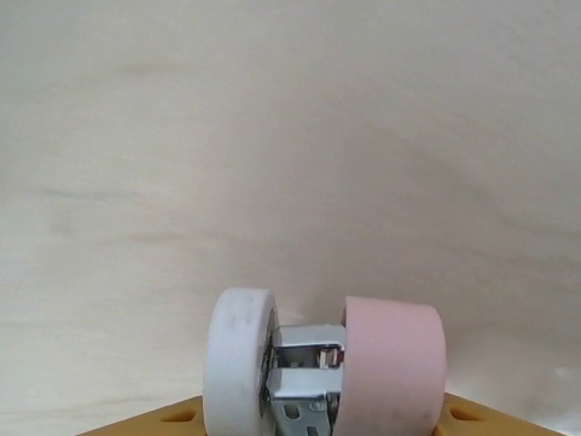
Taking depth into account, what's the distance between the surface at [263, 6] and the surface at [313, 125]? approximately 3.0 cm
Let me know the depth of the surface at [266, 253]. approximately 12.3 cm
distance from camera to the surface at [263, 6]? approximately 11.5 cm
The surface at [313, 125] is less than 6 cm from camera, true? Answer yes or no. no
